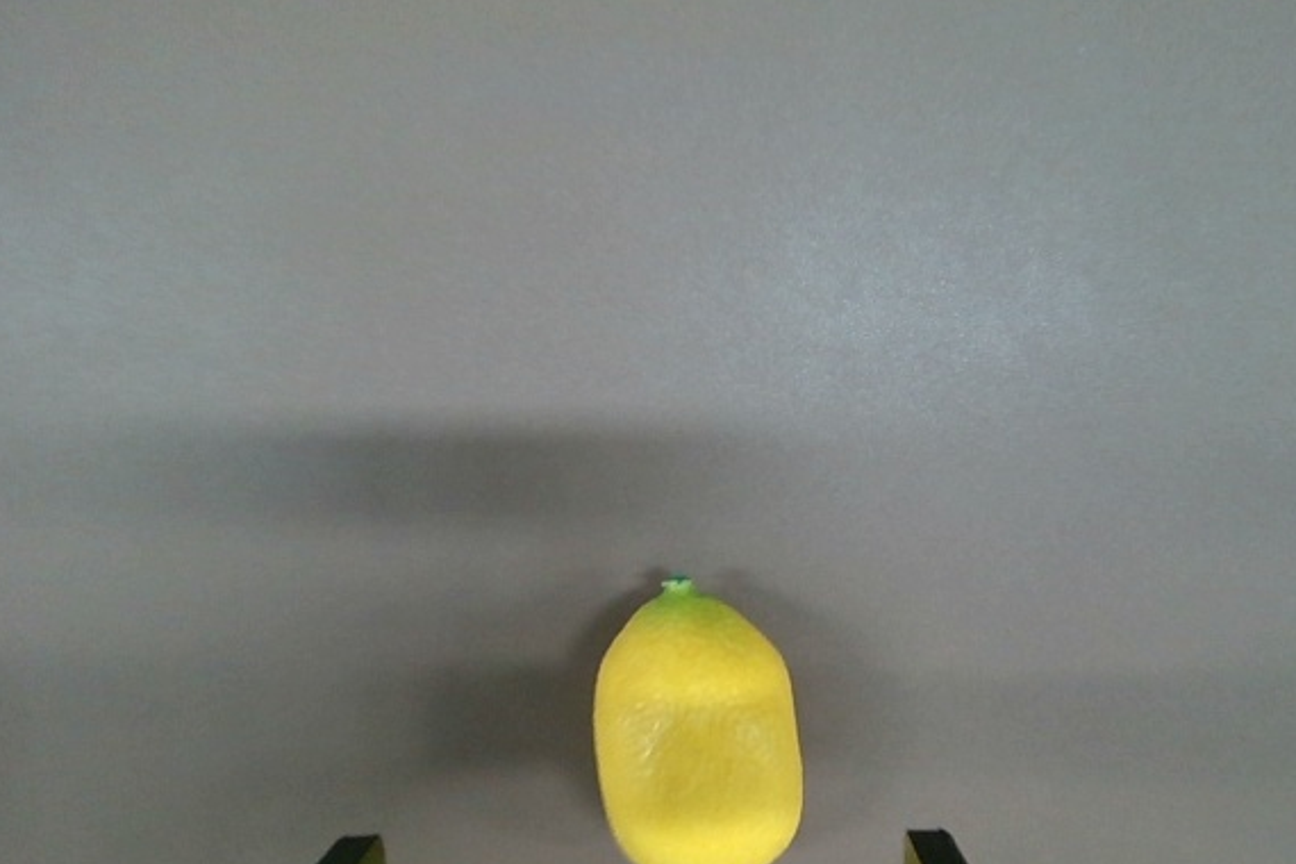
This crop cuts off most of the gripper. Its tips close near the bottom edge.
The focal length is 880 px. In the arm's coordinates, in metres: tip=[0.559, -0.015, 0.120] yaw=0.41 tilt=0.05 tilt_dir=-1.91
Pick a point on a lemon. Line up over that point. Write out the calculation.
Lemon: pixel (696, 742)
Where the gripper would land: (672, 703)
Offset right in the image ≈ 0.006 m
Offset up in the image ≈ -0.010 m
Image right, in the arm's axes = (cos(yaw), sin(yaw)) = (cos(0.41), sin(0.41)) = (0.917, 0.399)
Image up, in the arm's axes = (-sin(yaw), cos(yaw)) = (-0.399, 0.917)
Move = offset right * image right + offset up * image up = 0.006 * (0.917, 0.399) + (-0.010) * (-0.399, 0.917) = (0.009, -0.007) m
New position = tip + move = (0.559, -0.015) + (0.009, -0.007) = (0.568, -0.022) m
Length of the move = sqrt(0.009^2 + (-0.007)^2) = 0.011 m
Lined up before moving (within 0.02 m)? 0.011 < 0.02, so yes
